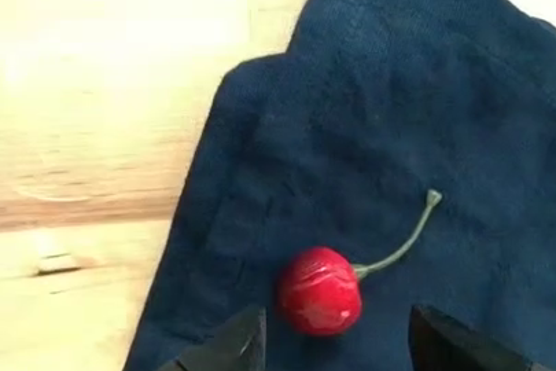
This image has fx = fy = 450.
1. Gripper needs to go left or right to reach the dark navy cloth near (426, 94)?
For the dark navy cloth near (426, 94), it's right.
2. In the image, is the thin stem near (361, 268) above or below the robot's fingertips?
In the image, the thin stem near (361, 268) is above the robot's fingertips.
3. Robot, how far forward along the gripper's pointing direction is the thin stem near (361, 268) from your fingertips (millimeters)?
16 millimeters from the fingertips.
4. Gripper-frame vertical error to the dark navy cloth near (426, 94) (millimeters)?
Move the gripper 54 millimeters up.
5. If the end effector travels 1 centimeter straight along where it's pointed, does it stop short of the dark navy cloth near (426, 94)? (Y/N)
Y
